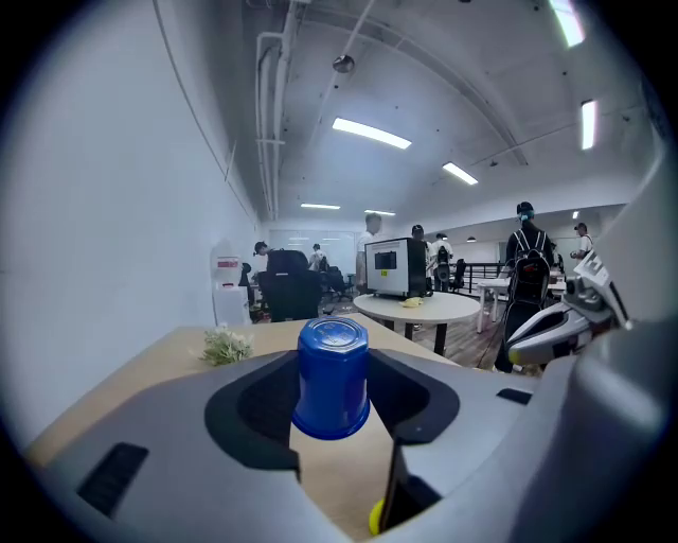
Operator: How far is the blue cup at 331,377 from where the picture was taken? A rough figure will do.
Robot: 0.1 m
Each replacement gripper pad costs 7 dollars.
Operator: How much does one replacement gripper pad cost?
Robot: One replacement gripper pad costs 7 dollars.
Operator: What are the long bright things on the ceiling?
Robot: Ceiling lights
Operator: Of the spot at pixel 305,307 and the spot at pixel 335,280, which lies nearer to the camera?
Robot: The spot at pixel 305,307
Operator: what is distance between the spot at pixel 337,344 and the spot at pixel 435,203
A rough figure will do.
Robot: 6.4 m
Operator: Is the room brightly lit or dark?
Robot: Brightly lit
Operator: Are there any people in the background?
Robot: Yes, several
